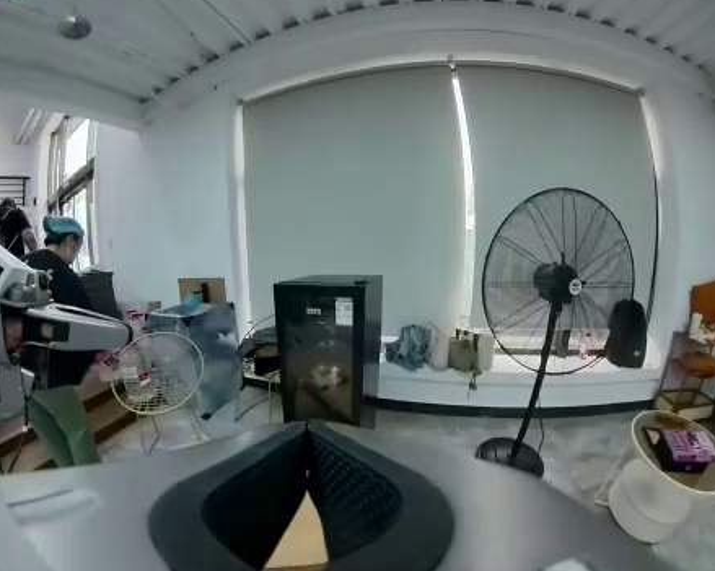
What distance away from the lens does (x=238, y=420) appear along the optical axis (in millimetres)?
1460

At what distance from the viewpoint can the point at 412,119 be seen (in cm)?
155.2

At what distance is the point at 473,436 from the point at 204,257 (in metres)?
2.38

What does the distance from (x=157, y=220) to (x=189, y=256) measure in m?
0.56

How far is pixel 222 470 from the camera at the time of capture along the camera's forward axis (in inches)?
2.21

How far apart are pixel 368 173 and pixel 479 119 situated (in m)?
0.85

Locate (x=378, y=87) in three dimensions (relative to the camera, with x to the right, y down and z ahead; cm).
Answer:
(20.2, -141.1, 153.6)

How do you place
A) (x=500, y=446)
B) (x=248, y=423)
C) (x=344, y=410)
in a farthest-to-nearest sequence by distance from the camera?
(x=248, y=423), (x=500, y=446), (x=344, y=410)

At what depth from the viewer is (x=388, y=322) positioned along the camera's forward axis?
71.63 inches

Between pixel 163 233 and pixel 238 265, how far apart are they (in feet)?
2.88

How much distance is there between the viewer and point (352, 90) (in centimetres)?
156.2

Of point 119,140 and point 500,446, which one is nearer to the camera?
point 500,446

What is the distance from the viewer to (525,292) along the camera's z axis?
1057 millimetres

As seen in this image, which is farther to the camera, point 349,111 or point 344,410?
point 349,111

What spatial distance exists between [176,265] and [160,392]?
1.12 m

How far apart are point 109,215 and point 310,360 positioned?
299.1 centimetres

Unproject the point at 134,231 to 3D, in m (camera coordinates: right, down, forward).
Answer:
(-2.242, -0.603, 1.882)

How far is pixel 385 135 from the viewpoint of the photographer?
1598 mm

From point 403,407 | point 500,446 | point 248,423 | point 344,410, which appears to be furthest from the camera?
point 403,407

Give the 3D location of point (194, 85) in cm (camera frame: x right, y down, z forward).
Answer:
(-126.6, -173.2, 147.8)

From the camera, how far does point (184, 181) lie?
1708 millimetres

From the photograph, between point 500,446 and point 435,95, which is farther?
point 435,95

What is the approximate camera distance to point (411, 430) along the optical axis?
149.0 cm
